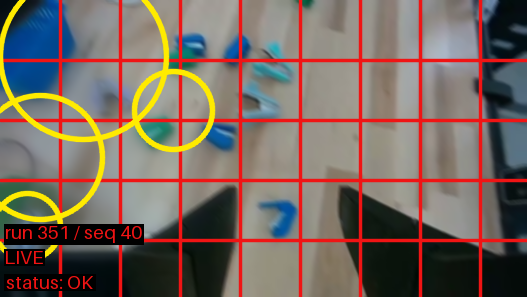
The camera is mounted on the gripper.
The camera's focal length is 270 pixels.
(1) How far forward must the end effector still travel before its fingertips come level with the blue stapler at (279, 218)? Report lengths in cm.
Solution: 15.5 centimetres
